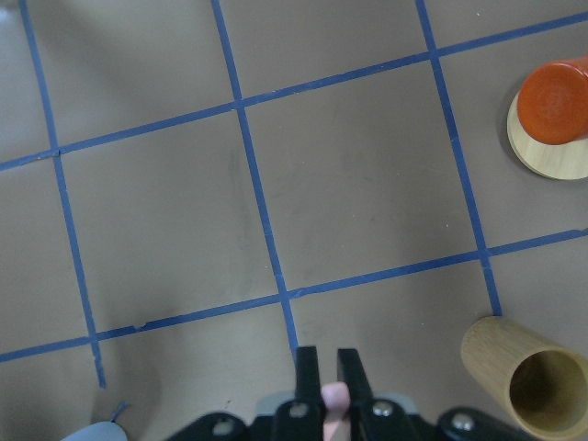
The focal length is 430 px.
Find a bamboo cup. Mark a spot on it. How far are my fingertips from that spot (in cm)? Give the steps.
Where the fingertips would meet: pixel (327, 374), depth ≈ 16.0 cm
Bamboo cup: pixel (536, 378), depth ≈ 45.1 cm
Forward = object depth - fingertip depth = 45.1 - 16.0 = 29.1 cm
Right of the fingertips ≈ 24.3 cm
Down from the fingertips ≈ 11.0 cm
Straight-line distance = √(forward² + right² + down²) = √(29.1² + 24.3² + 11.0²) = 39.5 cm
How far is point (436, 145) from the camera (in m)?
0.496
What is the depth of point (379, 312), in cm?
49.9
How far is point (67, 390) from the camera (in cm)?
53.4
